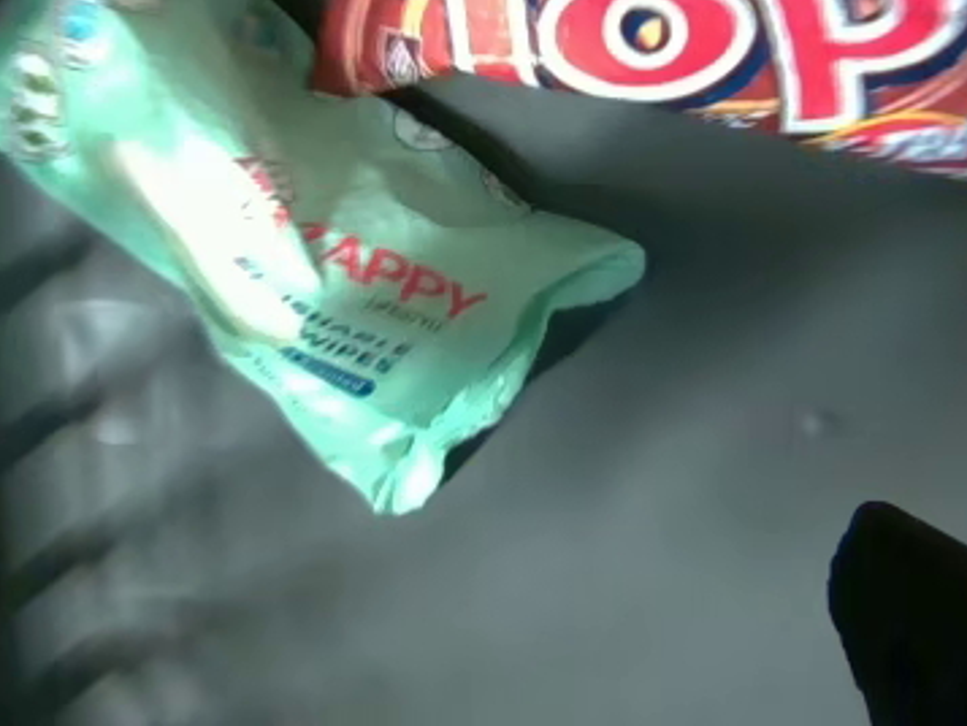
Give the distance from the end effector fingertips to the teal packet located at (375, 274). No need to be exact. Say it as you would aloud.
Fifty-two millimetres
